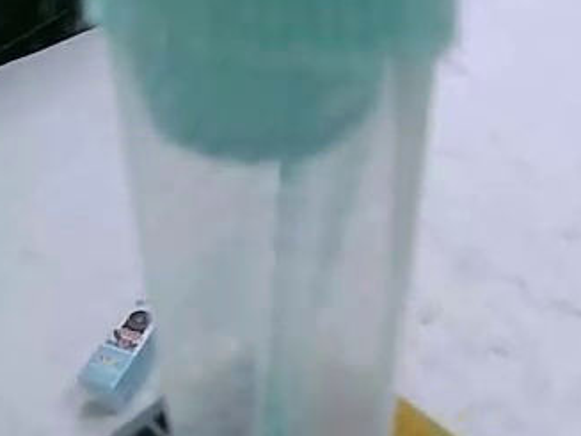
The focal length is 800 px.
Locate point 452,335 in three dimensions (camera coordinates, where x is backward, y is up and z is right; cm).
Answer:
(-31.7, -4.7, 6.4)

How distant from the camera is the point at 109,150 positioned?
1.424 feet

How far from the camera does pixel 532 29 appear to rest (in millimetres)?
479

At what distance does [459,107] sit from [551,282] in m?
0.132

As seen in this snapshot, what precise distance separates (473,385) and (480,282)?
5.4cm

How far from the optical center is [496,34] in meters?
0.478

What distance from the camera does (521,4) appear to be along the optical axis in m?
0.500

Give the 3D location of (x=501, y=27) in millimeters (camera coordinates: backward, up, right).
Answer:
(-484, 115, 128)

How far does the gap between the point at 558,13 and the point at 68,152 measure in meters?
0.303

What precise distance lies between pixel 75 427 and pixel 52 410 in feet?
0.045

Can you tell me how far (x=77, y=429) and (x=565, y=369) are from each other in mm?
186

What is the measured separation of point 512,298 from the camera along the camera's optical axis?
32.8cm

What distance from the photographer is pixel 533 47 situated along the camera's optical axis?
18.29 inches

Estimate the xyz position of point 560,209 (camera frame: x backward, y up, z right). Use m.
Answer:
(-0.365, 0.004, 0.124)

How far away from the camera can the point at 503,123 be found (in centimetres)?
41.7

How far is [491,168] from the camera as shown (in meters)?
0.392

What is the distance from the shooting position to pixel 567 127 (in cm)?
40.9
